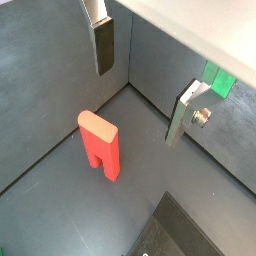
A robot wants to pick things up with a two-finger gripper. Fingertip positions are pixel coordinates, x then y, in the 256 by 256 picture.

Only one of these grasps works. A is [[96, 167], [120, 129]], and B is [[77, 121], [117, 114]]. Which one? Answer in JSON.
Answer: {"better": "A", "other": "slips"}

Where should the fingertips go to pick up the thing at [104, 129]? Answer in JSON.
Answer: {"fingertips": [[74, 135], [125, 144]]}

